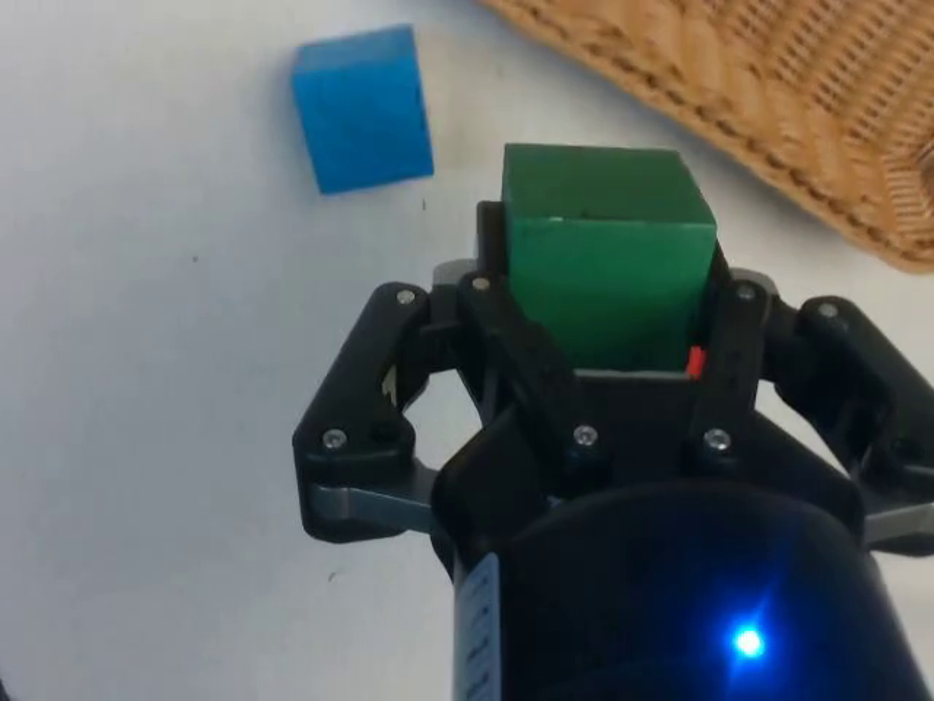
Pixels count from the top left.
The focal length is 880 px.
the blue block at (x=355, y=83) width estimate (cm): 4.8
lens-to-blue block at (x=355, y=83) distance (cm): 34.3
